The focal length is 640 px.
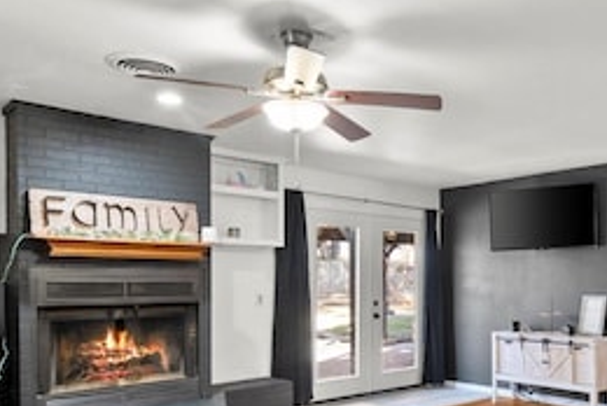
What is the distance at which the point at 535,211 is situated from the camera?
603cm

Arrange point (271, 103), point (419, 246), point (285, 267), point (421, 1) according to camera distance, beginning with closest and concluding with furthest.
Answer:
point (421, 1), point (271, 103), point (285, 267), point (419, 246)

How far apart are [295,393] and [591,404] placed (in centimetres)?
272

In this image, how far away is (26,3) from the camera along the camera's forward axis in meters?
2.86

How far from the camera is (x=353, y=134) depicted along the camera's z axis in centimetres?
332

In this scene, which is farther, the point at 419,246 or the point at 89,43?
the point at 419,246

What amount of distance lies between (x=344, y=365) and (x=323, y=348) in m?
0.32

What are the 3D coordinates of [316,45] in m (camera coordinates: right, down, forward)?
(0.09, -0.69, 3.03)

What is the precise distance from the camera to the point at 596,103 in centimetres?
377

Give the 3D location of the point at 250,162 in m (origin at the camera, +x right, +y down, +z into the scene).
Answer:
(-0.40, -0.32, 5.89)

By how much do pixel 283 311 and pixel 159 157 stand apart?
1877 millimetres

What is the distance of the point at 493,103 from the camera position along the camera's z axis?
12.7ft

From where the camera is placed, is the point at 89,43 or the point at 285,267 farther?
the point at 285,267

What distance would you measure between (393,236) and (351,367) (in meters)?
1.51

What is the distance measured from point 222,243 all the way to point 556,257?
3.20 metres

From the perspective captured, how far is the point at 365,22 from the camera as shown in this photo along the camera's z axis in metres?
2.78

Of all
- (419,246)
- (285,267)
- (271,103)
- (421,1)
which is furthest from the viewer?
(419,246)

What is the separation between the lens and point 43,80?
389cm

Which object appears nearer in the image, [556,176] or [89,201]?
[89,201]

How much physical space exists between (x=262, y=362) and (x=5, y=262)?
2307 millimetres

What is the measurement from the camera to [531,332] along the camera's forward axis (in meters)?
5.85

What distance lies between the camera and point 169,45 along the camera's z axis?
3.19 metres

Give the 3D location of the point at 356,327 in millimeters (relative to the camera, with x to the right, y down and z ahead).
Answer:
(576, 1317, 6575)
